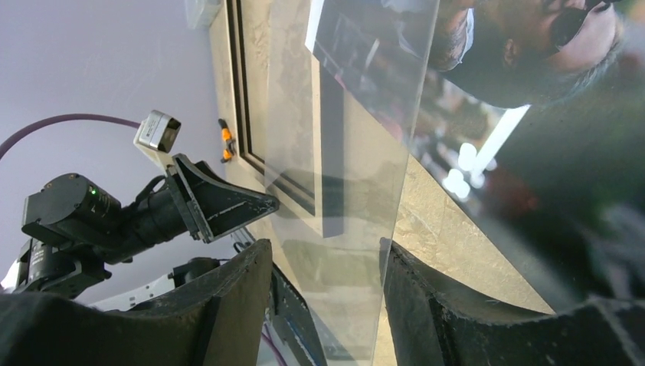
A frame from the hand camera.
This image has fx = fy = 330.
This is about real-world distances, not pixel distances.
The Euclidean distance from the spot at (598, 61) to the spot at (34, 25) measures 35.7 inches.
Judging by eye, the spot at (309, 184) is 13.6 inches from the camera.
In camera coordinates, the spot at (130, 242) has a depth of 14.8 inches.
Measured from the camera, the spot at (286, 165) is 15.9 inches away.
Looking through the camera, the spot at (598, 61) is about 4.1 inches away.
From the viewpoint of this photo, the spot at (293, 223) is 15.9 inches away.
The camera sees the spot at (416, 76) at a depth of 6.8 inches.
